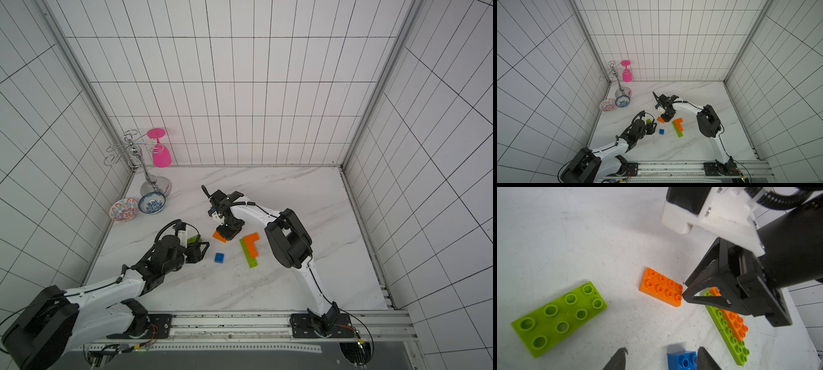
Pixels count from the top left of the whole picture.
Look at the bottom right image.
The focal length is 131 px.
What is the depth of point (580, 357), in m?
0.117
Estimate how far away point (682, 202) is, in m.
0.103
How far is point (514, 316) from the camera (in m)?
0.105
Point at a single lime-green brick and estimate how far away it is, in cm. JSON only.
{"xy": [558, 319], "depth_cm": 11.0}
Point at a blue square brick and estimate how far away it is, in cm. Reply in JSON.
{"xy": [682, 368], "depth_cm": 14.6}
